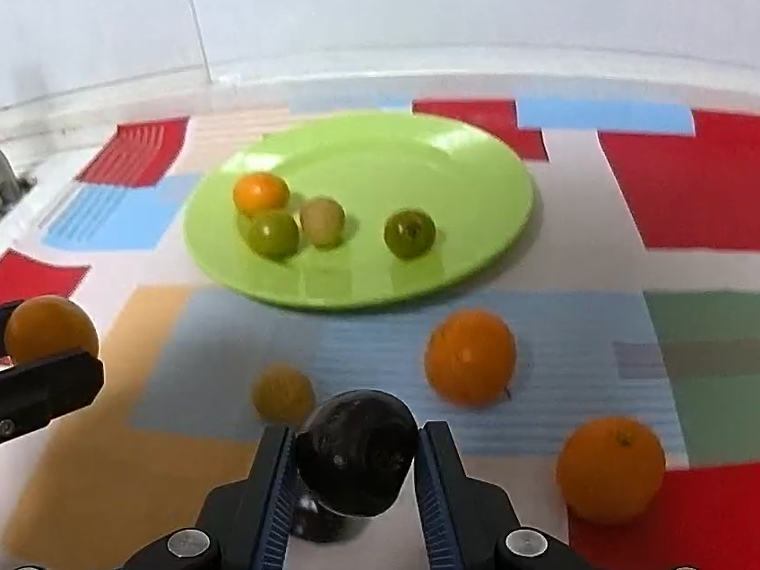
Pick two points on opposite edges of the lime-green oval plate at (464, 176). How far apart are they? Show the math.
Real size ≈ 21.8 cm
Edges: (182, 219), (536, 202)
Size in pixels = √((536 - 182)² + (219 - 202)²) = 354 px
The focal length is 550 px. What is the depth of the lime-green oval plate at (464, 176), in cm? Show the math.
Depth = focal length × real size / size in pixels = 550 × 21.8 / 354 = 33.9 cm
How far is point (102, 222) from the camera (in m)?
0.393
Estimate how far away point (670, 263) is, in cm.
28.4
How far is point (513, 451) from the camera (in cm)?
21.2
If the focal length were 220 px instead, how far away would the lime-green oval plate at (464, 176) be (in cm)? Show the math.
Depth = focal length × real size / size in pixels = 220 × 21.8 / 354 = 13.5 cm
